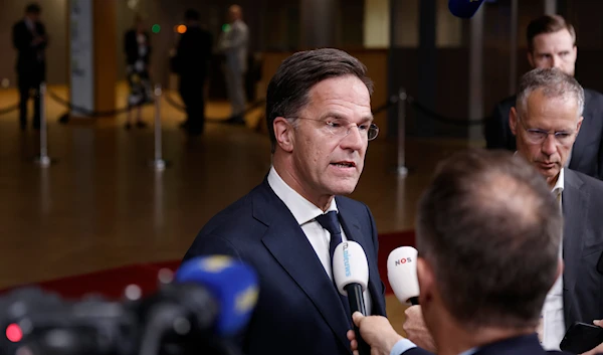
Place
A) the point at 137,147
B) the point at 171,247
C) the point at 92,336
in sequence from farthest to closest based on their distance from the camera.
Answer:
the point at 137,147 → the point at 171,247 → the point at 92,336

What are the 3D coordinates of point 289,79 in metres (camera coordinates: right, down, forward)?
(-0.03, -0.27, 2.59)

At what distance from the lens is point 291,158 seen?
2.65m

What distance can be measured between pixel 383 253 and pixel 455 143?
729 cm

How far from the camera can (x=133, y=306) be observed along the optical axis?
103 centimetres

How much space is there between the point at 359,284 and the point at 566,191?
1.01 metres

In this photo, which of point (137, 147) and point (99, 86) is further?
point (99, 86)

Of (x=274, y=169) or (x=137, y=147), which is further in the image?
(x=137, y=147)

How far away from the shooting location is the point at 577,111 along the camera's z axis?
3.06 m

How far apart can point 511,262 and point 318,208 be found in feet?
3.91

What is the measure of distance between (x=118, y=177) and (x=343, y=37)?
31.1ft

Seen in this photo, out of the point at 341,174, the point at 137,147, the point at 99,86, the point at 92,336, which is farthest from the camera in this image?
the point at 99,86

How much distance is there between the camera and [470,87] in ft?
44.3

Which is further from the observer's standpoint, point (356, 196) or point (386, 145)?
point (386, 145)

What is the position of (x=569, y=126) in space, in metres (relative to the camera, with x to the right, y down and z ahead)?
(0.88, -0.17, 3.05)

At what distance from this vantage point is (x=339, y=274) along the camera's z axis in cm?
233

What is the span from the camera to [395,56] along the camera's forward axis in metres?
14.3

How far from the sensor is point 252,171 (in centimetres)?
1055

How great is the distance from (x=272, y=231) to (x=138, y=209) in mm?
6023

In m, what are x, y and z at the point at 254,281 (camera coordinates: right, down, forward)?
(-0.05, 0.12, 1.09)

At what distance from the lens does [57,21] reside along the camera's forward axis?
2688 cm

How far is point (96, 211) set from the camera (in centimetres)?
823

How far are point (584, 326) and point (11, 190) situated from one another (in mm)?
7610
